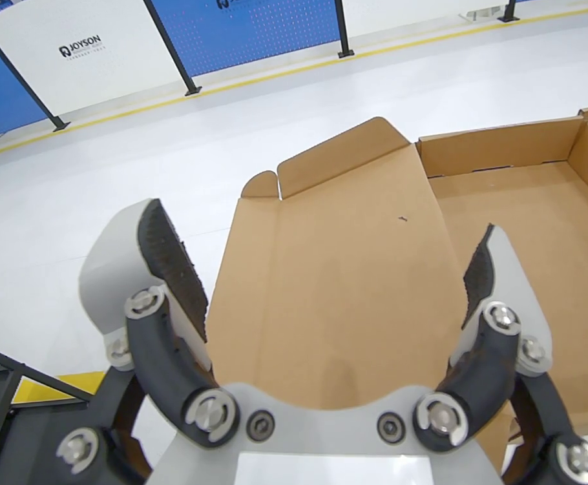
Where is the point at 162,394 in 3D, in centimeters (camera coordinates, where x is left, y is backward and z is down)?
(3.0, -7.5, 3.4)

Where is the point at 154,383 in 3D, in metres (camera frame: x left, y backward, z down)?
(0.032, -0.077, 0.033)

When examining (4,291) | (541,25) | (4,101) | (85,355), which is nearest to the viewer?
(85,355)

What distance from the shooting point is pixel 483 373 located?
7.1cm

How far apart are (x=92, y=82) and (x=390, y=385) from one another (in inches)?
131.38

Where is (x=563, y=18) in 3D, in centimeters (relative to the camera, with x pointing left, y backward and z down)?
(-217.9, -202.8, -180.7)

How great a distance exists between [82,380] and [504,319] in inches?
54.64

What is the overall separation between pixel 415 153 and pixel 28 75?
3483 mm

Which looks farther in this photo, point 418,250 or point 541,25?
point 541,25

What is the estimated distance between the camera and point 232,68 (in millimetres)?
2598

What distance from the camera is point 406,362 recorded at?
0.751 ft

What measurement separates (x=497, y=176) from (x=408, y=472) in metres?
0.43

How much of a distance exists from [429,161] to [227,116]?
2039mm

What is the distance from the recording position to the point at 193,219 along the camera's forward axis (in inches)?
60.69

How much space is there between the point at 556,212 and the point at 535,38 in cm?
260.1

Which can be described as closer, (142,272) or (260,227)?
(142,272)

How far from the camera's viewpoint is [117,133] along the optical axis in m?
2.40

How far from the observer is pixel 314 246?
0.34 m

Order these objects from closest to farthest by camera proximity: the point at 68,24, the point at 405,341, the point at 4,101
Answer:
the point at 405,341 < the point at 68,24 < the point at 4,101

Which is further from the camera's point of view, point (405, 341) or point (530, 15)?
point (530, 15)

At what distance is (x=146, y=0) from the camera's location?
216.8 cm

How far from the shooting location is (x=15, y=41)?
2314 millimetres

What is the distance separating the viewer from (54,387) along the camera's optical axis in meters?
0.80
